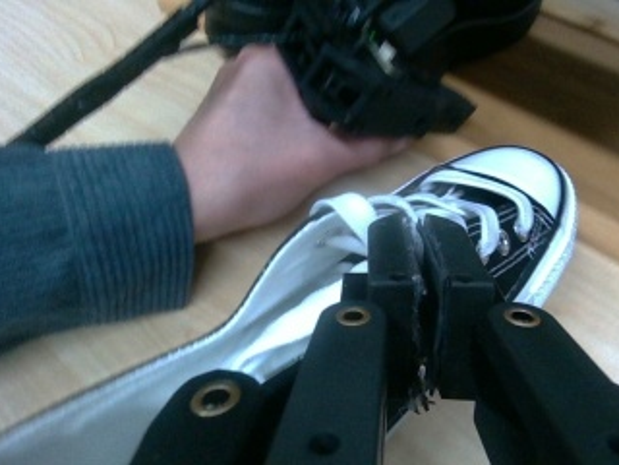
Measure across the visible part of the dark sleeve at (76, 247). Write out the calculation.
True span ≈ 7.5 cm
Edges: (75, 149), (77, 323)
Span in pixels = √((77 - 75)² + (323 - 149)²) = 174 px
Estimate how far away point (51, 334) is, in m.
0.208
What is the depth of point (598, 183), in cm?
27.3
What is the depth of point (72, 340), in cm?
20.8
